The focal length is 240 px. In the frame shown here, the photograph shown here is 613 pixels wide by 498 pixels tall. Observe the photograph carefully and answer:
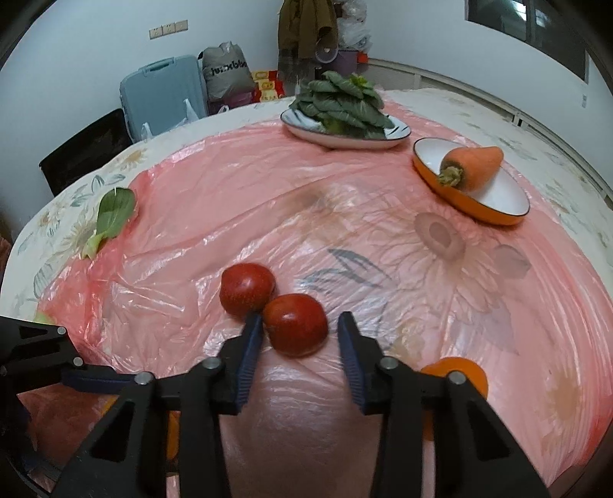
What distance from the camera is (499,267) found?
0.144m

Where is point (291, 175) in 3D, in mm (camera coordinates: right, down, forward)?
(-8, -74, 207)

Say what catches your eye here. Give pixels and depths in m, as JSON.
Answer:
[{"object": "carrot", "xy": [474, 166], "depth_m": 0.177}, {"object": "loose green leaf", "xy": [112, 213], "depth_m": 0.187}, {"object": "orange bowl", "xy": [479, 208], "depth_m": 0.176}]

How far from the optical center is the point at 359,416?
0.093 meters

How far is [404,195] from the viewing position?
19.8cm

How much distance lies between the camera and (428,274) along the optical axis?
0.467 ft

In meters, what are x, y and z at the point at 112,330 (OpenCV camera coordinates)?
(-0.127, 0.050, 0.116)

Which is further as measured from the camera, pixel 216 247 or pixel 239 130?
pixel 239 130

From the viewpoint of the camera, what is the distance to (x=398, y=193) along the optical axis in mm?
200

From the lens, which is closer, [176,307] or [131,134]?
[176,307]

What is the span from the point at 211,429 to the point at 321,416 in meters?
0.065

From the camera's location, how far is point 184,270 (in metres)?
0.147

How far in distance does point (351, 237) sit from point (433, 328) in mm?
82

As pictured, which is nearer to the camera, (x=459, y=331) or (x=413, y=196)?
(x=459, y=331)

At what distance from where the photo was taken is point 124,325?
0.119 m

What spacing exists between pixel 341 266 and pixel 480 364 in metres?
0.112

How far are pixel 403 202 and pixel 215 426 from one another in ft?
0.675

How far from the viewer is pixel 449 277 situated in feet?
0.459
